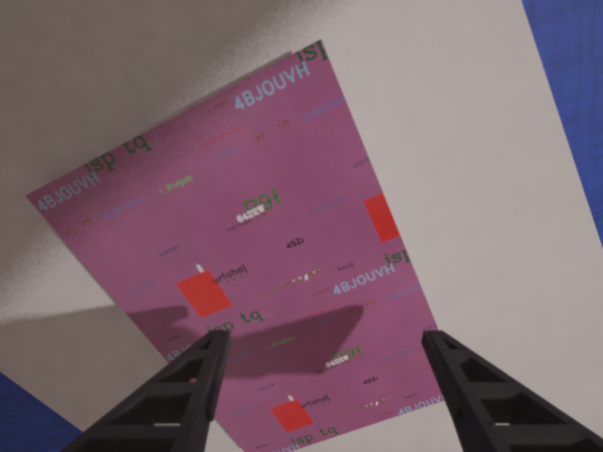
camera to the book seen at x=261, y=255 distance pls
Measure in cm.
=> 15.0 cm
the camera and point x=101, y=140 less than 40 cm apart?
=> Yes
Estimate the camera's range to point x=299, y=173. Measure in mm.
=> 135 mm
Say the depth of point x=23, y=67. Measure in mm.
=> 130 mm
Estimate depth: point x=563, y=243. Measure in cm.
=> 16.6 cm
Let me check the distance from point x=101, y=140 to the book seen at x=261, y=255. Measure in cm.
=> 7.6 cm
